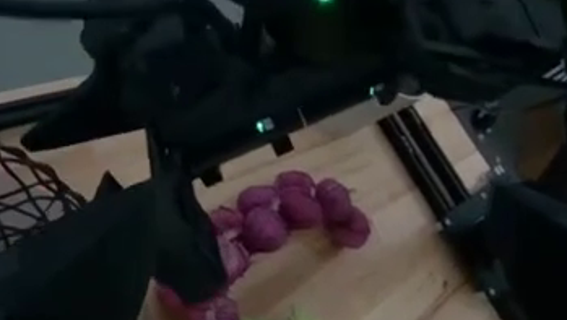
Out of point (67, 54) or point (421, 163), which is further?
point (67, 54)

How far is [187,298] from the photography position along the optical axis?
0.752ft

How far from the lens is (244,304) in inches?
21.92

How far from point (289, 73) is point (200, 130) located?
50 millimetres

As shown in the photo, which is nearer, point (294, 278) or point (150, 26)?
point (150, 26)

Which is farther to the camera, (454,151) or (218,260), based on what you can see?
(454,151)

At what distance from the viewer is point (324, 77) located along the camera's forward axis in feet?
0.780

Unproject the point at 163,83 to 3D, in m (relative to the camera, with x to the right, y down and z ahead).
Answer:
(-0.055, -0.035, 0.237)

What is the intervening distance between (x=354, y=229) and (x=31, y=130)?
0.405 m

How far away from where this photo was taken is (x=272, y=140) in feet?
0.852

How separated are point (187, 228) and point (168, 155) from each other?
49 millimetres

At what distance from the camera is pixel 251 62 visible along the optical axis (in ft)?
0.777

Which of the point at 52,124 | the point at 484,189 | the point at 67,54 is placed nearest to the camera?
the point at 52,124

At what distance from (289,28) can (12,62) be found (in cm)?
136.6

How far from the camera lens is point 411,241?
2.394 ft

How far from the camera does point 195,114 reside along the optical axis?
0.244m

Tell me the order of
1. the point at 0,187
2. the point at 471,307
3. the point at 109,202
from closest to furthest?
1. the point at 109,202
2. the point at 0,187
3. the point at 471,307

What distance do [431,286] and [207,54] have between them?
1.886 ft

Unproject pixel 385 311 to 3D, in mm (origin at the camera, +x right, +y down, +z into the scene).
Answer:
(124, 182, 652)

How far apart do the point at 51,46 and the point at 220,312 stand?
122.5cm

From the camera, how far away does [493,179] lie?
868 mm

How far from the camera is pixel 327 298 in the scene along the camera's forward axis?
24.22 inches

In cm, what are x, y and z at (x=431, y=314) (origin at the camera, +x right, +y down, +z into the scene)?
(18.9, 19.7, 68.9)
